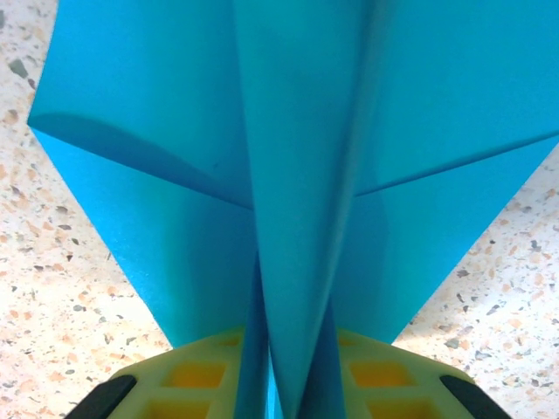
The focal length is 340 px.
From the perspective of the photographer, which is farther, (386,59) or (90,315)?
(90,315)

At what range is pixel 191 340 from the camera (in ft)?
0.284

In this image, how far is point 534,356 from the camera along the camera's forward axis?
9.8 centimetres

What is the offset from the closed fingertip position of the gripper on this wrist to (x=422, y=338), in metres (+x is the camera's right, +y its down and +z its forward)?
(0.038, 0.000, 0.002)

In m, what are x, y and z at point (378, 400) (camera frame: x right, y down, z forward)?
(0.016, 0.031, 0.056)

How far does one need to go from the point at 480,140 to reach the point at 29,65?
92 millimetres

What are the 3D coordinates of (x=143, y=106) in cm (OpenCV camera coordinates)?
(-2.7, -2.1, 6.6)

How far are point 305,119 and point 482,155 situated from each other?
3.9cm

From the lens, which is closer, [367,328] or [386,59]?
[386,59]

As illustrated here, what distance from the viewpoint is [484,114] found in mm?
69

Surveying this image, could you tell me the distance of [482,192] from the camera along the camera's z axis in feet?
0.244

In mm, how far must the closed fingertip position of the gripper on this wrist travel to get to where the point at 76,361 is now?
59

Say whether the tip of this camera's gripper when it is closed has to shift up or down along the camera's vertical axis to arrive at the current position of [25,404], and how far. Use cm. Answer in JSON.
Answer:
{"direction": "down", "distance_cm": 2.2}

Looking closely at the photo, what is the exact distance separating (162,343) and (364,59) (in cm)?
8.5

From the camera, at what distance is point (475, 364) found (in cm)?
9.9

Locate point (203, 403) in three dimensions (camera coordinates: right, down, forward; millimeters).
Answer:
(-13, 31, 56)

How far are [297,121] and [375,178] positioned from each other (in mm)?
21

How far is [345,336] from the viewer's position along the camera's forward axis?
79 millimetres

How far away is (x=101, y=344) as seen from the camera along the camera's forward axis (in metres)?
0.092

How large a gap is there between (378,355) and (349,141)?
4.4 cm

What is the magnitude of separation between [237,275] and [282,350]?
0.019 meters

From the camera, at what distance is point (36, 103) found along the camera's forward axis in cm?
6.7

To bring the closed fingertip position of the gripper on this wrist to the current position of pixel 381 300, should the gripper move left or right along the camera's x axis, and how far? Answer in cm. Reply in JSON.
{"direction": "right", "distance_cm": 2.3}

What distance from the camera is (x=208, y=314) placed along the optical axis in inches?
3.28
